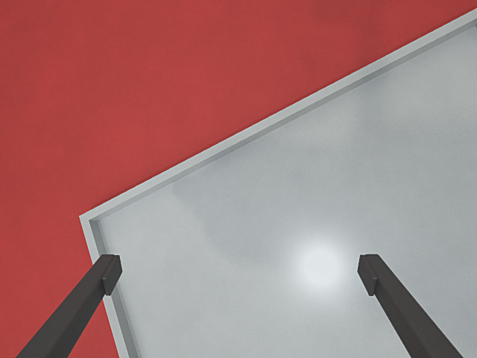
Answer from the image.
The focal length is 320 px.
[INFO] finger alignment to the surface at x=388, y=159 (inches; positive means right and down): 4, -1
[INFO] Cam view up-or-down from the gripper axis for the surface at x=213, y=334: down
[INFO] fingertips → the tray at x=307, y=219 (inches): 3
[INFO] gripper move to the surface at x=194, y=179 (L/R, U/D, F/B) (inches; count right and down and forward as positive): -1, 0, 3
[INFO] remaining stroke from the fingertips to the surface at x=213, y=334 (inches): 1
